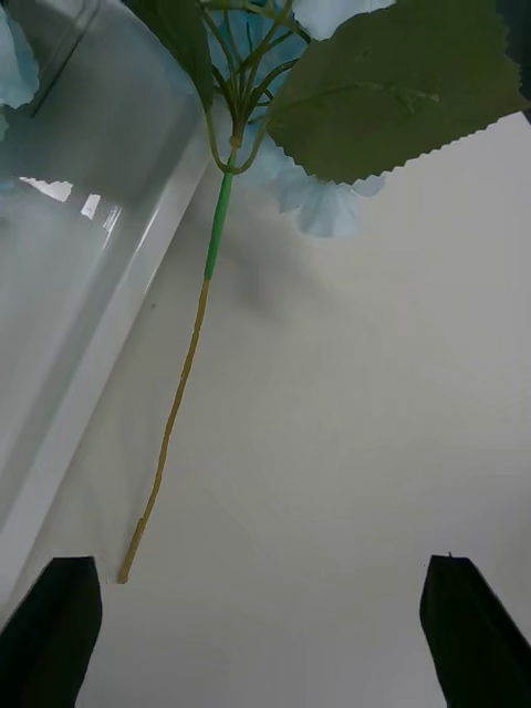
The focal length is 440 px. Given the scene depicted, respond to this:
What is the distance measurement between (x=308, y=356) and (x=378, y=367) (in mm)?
73

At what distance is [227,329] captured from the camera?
10.05 inches

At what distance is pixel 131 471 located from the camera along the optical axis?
22.1 centimetres

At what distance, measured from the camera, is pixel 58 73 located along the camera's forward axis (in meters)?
0.19

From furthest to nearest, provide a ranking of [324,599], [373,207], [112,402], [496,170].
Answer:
[496,170] → [373,207] → [324,599] → [112,402]

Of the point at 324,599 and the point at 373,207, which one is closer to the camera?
the point at 324,599

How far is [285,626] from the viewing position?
0.28 meters

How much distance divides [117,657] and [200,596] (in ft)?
0.16

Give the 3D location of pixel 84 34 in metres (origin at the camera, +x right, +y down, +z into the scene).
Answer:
(-0.083, -0.148, 0.199)

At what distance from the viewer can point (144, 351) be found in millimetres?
226

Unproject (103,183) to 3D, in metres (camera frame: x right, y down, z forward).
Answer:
(-0.076, -0.081, 0.204)

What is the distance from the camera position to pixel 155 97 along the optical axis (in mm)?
220

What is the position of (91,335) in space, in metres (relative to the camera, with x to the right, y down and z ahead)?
(-0.072, -0.008, 0.181)

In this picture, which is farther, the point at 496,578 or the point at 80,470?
the point at 496,578

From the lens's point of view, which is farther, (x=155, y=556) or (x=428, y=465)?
(x=428, y=465)

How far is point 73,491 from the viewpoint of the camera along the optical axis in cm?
20.5

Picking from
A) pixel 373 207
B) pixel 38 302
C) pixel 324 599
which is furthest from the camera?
pixel 373 207

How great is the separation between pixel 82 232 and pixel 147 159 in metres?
0.05

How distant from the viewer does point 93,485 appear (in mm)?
210

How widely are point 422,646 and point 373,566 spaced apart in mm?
108

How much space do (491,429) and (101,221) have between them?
40.8cm

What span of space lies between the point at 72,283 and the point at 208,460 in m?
0.12

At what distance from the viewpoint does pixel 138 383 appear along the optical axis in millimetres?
224
